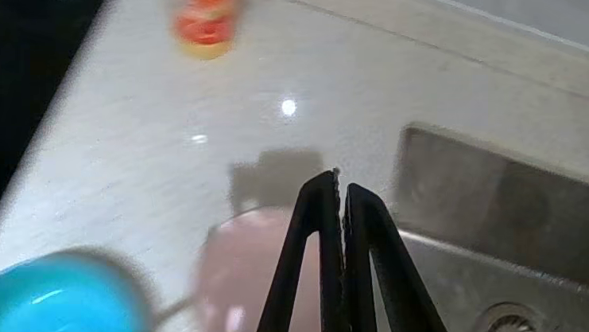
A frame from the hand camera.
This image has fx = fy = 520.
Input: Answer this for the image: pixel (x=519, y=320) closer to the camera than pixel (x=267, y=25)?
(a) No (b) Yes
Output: a
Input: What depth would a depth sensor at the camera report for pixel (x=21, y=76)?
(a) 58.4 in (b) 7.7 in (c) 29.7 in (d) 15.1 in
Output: d
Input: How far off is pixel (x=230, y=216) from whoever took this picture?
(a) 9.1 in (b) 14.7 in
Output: b
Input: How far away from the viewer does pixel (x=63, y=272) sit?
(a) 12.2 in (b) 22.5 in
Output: a
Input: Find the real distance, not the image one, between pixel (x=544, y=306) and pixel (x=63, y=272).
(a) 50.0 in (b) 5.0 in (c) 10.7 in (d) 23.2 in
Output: d
